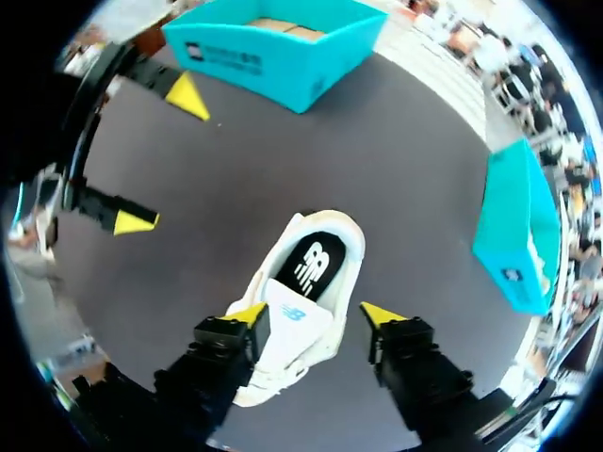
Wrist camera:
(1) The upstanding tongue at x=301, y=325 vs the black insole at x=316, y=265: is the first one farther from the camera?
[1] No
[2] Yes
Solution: 1
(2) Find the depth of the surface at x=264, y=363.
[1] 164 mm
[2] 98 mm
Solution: 1
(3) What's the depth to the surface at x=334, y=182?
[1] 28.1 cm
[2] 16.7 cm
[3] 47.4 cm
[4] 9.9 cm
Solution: 1
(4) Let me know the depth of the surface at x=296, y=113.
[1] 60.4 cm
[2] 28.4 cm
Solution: 2
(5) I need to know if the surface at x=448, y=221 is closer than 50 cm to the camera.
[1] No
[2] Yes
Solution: 2
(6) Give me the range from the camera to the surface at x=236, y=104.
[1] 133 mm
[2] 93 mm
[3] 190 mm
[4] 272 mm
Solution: 4
